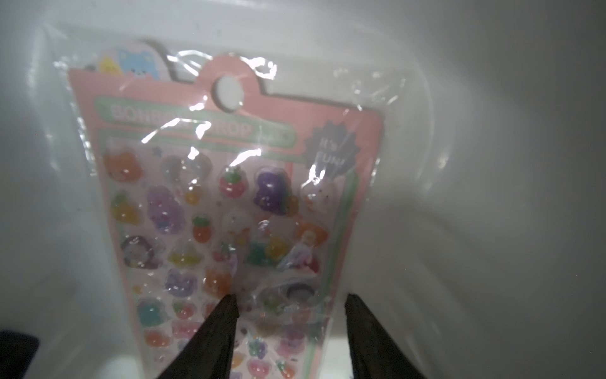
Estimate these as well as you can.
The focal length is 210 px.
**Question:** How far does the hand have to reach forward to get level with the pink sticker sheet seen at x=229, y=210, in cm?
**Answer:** 0.9 cm.

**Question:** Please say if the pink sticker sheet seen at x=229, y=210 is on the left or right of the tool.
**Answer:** Left.

